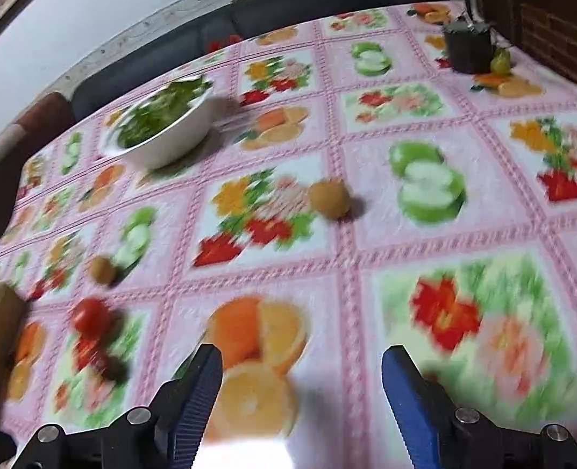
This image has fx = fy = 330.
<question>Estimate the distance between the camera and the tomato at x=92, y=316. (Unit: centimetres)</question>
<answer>19.8 cm.</answer>
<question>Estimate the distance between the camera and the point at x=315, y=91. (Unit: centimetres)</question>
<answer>36.1 cm.</answer>
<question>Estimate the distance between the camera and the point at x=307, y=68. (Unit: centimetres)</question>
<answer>39.0 cm.</answer>
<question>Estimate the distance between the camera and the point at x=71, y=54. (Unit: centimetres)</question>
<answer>138.3 cm.</answer>
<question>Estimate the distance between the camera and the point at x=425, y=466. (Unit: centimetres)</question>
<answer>6.2 cm.</answer>
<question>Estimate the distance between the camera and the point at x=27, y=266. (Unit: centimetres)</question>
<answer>33.9 cm.</answer>
